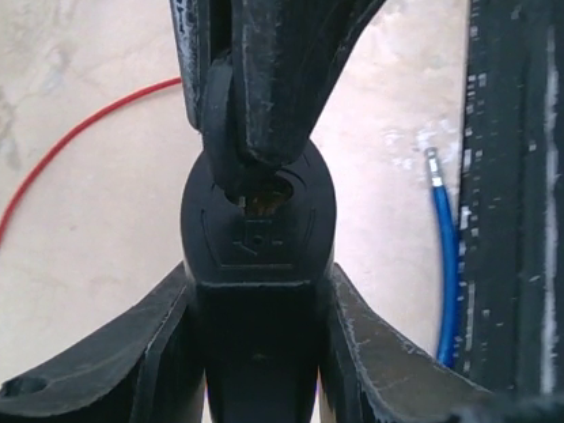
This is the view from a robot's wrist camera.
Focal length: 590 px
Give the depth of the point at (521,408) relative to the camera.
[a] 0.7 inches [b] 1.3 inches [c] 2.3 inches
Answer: [b]
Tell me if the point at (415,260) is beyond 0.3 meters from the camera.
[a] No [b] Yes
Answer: [b]
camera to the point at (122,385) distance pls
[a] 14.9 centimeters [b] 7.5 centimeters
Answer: [b]
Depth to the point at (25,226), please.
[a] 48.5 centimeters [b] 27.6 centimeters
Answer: [a]
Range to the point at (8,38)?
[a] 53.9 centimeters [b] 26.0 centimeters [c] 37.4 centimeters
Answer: [a]
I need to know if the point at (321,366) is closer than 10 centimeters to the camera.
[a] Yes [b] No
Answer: [a]
